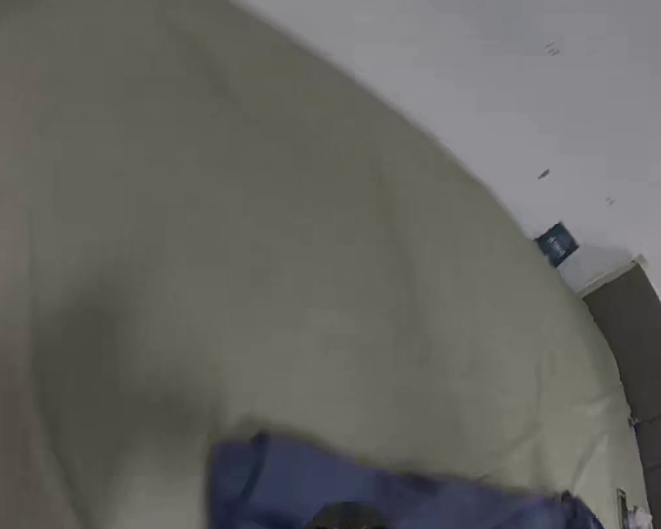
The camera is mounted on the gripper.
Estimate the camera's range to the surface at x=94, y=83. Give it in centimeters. roughly 31.5 centimeters
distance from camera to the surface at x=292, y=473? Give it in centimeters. roughly 20.7 centimeters
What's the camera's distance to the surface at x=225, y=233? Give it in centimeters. roughly 30.3 centimeters
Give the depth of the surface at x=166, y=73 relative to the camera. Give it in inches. roughly 15.5 inches
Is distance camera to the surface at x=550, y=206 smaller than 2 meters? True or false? true
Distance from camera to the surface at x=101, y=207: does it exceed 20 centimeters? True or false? true
